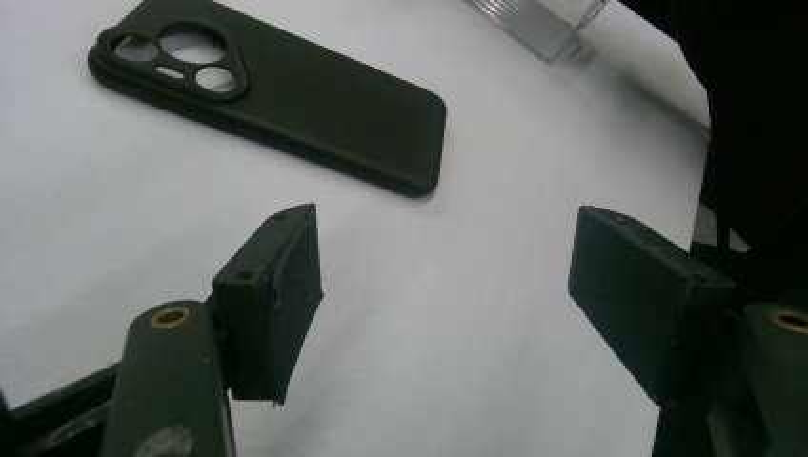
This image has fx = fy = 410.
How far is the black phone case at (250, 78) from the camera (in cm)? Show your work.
Physical size: about 16.1 cm
Endpoints: (113, 27), (442, 150)
Size in pixels = sqrt((442 - 113)^2 + (150 - 27)^2) = 351 px
Depth = focal length * physical size / size in pixels = 410 * 16.1 / 351 = 18.8 cm
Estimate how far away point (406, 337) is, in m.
0.167
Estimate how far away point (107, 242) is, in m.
0.145
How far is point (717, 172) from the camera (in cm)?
34.7
